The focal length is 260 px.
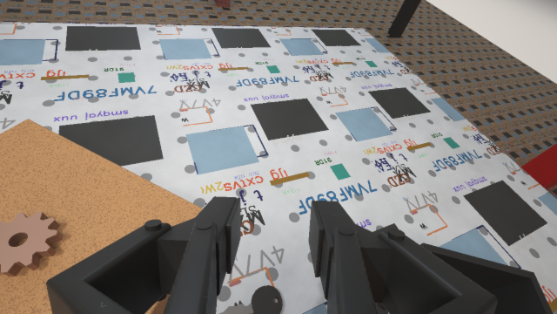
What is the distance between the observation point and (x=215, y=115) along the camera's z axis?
31.6cm

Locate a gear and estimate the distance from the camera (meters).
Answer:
[34, 246], 0.154 meters

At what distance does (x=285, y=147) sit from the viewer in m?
0.306

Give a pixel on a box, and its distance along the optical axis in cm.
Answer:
(76,203), 18.3 cm

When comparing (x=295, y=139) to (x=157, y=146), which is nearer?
(x=157, y=146)

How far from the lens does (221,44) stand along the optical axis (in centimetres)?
42.1

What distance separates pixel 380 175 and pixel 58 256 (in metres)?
0.300

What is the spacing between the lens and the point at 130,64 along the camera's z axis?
1.129ft

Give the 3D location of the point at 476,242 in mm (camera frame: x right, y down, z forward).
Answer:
(211, 90, 277)

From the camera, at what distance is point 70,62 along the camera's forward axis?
0.322m

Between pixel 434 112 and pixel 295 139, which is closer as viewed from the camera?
pixel 295 139

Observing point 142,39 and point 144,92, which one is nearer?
point 144,92

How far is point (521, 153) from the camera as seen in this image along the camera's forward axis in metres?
2.063

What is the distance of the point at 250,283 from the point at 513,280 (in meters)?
0.217

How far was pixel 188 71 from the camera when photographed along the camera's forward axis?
0.359 metres

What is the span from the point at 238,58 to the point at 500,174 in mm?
414

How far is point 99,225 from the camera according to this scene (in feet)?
0.582

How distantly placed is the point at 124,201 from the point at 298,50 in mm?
383

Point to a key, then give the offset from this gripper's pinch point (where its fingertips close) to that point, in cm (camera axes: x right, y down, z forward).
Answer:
[259,303], offset (-1.3, 8.3, 8.7)

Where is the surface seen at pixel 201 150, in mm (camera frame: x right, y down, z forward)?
(-82, -7, 278)
